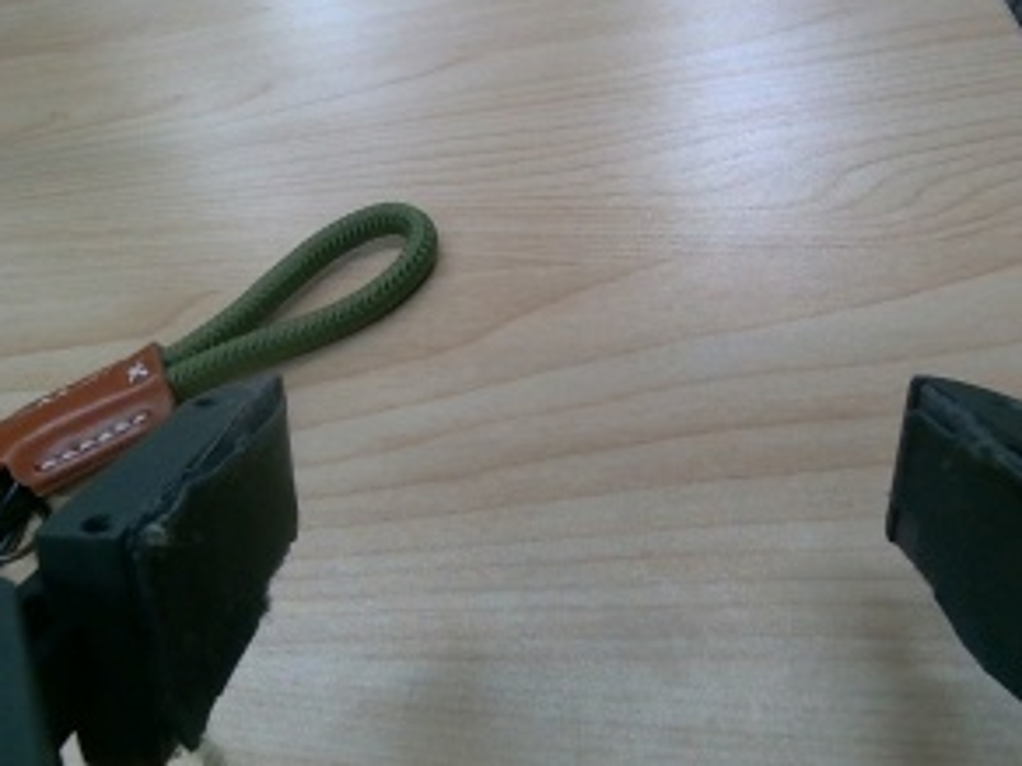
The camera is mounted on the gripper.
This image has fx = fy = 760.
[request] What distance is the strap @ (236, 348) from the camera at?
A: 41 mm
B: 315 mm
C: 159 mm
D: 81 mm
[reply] C
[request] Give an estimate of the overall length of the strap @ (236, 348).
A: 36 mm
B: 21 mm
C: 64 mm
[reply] C
